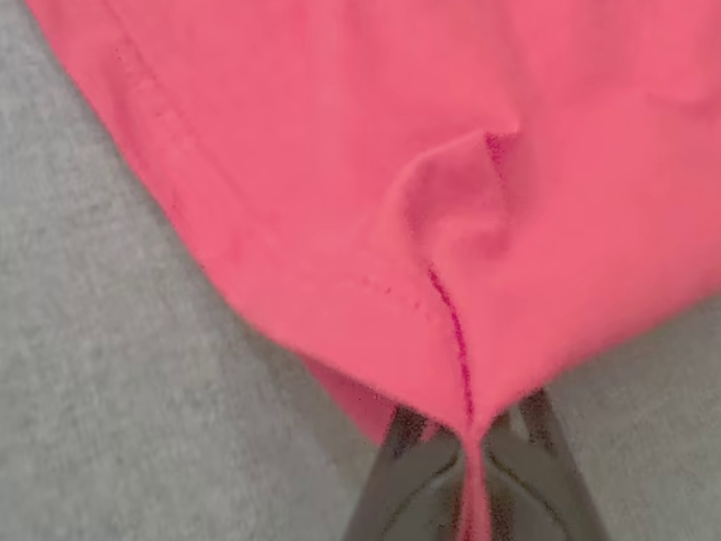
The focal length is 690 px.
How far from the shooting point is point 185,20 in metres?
0.18

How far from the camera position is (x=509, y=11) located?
0.656 feet

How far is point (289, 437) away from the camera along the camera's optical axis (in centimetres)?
14.9

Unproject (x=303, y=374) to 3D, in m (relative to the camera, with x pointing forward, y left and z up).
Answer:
(0.153, 0.012, -0.023)

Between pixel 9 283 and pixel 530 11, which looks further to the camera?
pixel 530 11

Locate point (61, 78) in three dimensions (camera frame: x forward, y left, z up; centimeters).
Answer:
(16.7, 6.6, 4.3)

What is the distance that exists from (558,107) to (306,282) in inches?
3.67

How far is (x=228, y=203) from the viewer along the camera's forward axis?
0.16 metres

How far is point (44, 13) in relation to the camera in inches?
6.72

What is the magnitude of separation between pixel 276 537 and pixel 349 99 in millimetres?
101

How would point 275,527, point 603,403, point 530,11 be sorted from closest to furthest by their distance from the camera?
point 275,527 → point 603,403 → point 530,11

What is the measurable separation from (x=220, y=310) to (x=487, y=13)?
110 mm

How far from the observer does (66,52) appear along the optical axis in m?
0.17

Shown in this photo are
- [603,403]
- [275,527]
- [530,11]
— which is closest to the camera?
[275,527]

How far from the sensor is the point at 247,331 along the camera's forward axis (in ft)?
0.51

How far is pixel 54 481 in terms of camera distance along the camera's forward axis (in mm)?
137

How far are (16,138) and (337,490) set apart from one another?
10.2 centimetres

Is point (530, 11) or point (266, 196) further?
point (530, 11)

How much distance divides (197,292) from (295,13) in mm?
79

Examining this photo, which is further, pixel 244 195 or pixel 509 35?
pixel 509 35

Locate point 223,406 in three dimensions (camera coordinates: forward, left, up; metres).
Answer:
(0.148, 0.028, -0.028)

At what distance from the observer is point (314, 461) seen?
148mm

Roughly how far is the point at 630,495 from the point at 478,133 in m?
0.10
